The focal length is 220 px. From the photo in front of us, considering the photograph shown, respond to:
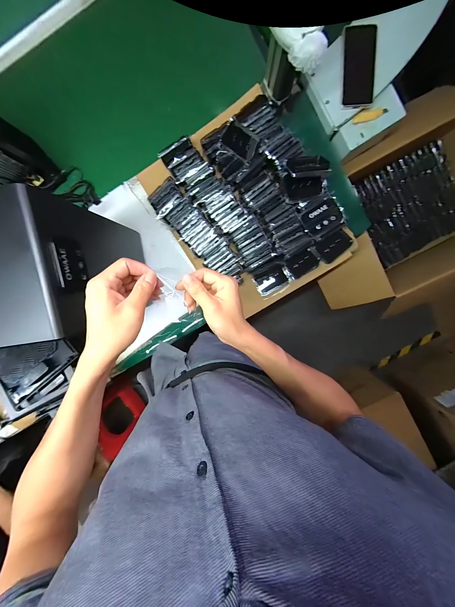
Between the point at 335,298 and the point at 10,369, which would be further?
the point at 335,298

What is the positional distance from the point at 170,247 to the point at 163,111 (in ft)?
1.158

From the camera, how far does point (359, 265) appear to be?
26.64 inches

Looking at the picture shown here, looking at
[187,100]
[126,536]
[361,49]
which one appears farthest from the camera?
[187,100]

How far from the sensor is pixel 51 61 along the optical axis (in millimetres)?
523

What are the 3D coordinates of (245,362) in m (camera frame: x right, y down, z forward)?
(0.036, 0.119, 0.432)

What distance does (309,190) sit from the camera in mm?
511

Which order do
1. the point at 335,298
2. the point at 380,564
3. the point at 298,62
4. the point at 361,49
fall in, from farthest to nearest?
1. the point at 335,298
2. the point at 361,49
3. the point at 298,62
4. the point at 380,564

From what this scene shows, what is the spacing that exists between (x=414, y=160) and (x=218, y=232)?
2.766ft

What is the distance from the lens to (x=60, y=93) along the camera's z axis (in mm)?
549

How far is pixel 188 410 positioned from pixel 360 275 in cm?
65.9

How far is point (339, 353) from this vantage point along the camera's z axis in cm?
134.1

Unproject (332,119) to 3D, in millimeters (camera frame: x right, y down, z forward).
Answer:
(259, -451, 528)

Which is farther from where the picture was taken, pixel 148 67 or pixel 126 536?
pixel 148 67

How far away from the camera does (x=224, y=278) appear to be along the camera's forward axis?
12.29 inches

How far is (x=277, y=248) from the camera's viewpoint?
538mm

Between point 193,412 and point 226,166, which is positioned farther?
point 226,166

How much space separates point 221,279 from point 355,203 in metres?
0.489

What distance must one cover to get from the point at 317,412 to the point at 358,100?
695 mm

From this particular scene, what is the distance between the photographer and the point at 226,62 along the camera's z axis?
0.557 metres

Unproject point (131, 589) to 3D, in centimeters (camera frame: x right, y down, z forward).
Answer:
(-6.5, 19.2, 14.4)

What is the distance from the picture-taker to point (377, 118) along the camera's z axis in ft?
1.754

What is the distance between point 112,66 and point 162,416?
0.787 metres
